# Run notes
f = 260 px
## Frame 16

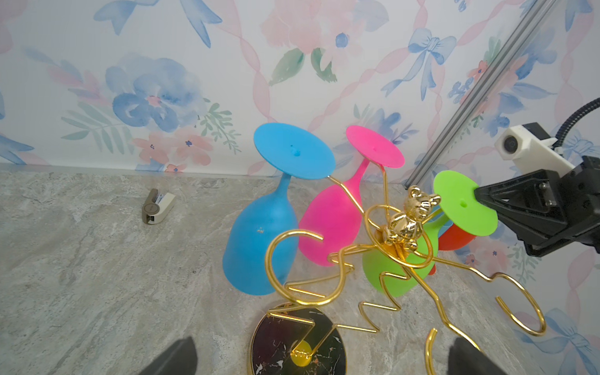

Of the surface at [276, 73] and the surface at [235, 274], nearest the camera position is the surface at [235, 274].
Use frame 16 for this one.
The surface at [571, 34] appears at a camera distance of 0.58 metres.
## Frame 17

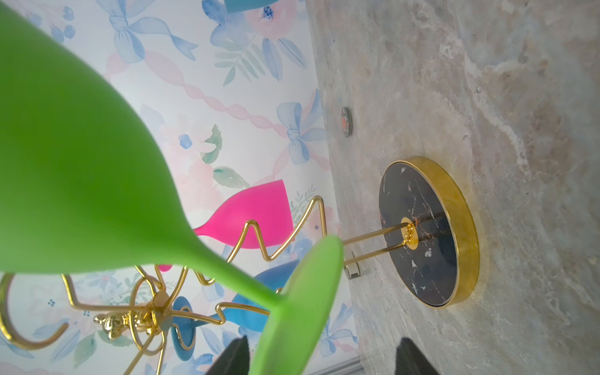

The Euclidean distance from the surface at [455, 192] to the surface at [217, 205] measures 0.58 metres.
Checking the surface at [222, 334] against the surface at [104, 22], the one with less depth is the surface at [104, 22].
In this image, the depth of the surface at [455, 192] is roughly 0.22 metres.
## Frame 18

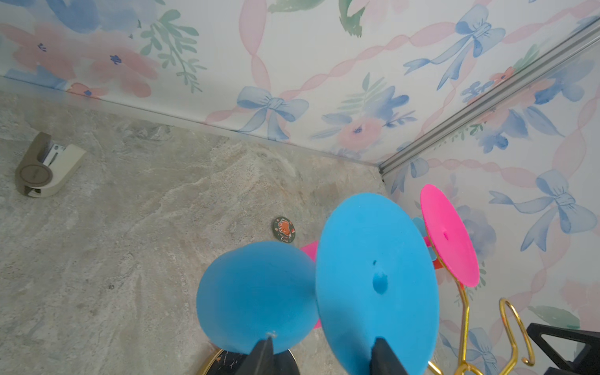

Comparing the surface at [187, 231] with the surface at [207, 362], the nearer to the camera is the surface at [207, 362].
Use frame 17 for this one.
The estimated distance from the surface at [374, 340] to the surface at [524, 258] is 0.50 metres.
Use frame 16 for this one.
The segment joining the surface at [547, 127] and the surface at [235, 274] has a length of 0.79 metres.
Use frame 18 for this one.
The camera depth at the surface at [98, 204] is 0.34 metres.
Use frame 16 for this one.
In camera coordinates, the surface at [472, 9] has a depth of 0.59 metres.
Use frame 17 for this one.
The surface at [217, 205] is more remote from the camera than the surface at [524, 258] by 0.51 metres.
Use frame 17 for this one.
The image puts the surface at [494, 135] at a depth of 0.18 metres.
